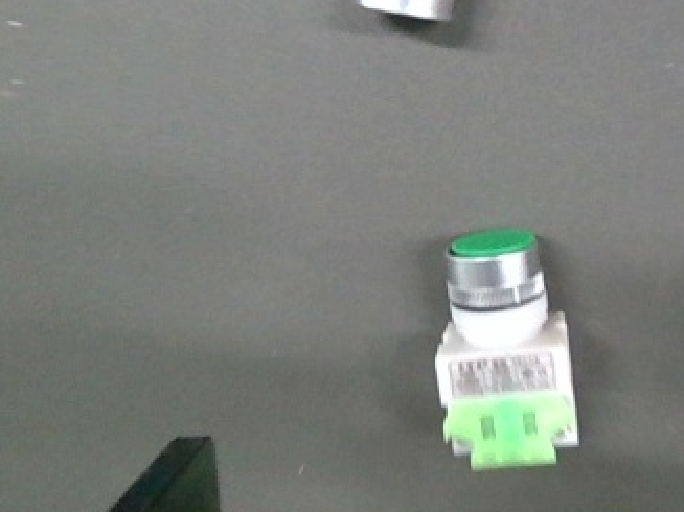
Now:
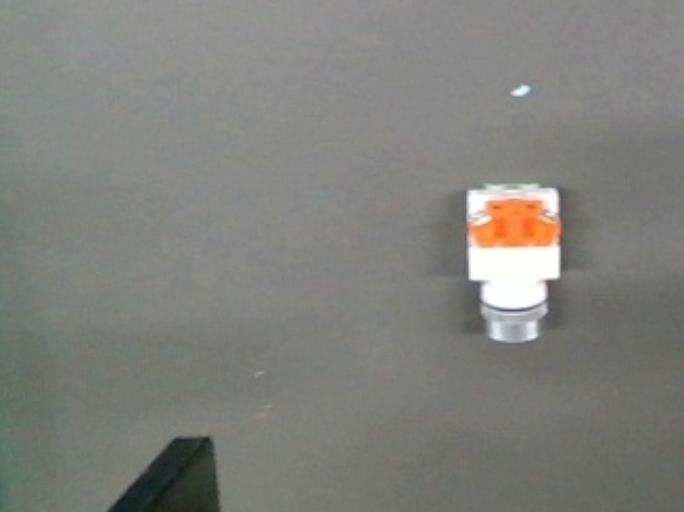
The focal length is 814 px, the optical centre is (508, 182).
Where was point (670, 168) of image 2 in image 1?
out of view
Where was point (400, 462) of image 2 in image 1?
[197, 219]
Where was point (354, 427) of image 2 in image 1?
[140, 144]
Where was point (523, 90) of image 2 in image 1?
out of view
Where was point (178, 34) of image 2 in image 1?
out of view
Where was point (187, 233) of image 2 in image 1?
out of view
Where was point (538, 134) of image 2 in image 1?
out of view
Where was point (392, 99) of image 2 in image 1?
out of view
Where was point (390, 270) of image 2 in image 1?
out of view
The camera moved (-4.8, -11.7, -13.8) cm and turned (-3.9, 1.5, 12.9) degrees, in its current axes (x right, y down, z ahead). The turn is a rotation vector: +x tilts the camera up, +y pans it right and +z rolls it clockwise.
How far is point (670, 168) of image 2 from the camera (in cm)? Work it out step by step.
Same point in image 1: out of view, so can't triangulate
Estimated depth ≈ 35.5 cm
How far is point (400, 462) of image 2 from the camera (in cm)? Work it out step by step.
Same point in image 1: (197, 219)
Lens distortion: small
Without the rotation = (197, 219) rotated by (3.9, -1.5, -12.9) degrees = (184, 235)
Shift in y = 235 - 462 = -227 px
Pixels from centre = 235 - 182 = 53 px
Depth = (focal length × move down - pixels from centre × move ahead) / shift = (814 × (-11.7) - 53 × (-13.8)) / (-227) = (-9523.8 - (-731.4)) / (-227) = -8792.4 / (-227) = 38.7 cm
